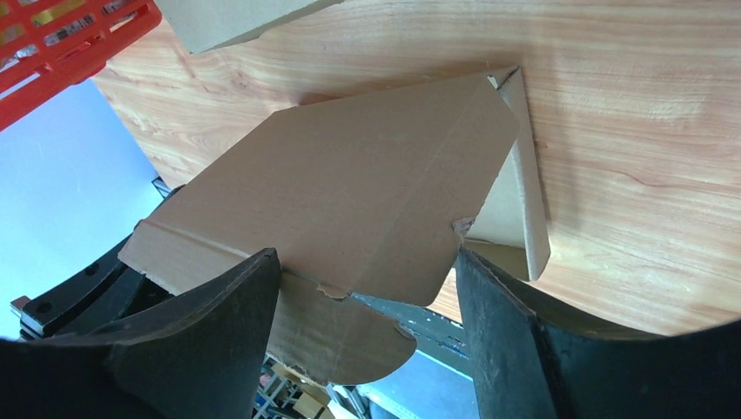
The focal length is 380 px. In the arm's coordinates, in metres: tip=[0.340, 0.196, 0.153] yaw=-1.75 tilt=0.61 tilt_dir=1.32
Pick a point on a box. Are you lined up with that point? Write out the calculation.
Box: pixel (356, 187)
Going straight down, the gripper lands at: (351, 252)
Offset right in the picture: about -0.017 m
Offset up in the picture: about 0.005 m
Picture right, in the arm's axes = (cos(yaw), sin(yaw)) = (cos(-1.75), sin(-1.75)) = (-0.178, -0.984)
Picture up, in the arm's axes = (-sin(yaw), cos(yaw)) = (0.984, -0.178)
Move = offset right * picture right + offset up * picture up = -0.017 * (-0.178, -0.984) + 0.005 * (0.984, -0.178) = (0.008, 0.016) m
Goal = tip + move = (0.340, 0.196) + (0.008, 0.016) = (0.348, 0.212) m
Distance to move = sqrt(0.008^2 + 0.016^2) = 0.018 m
Lined up (within 0.02 m)? 0.018 < 0.02, so yes
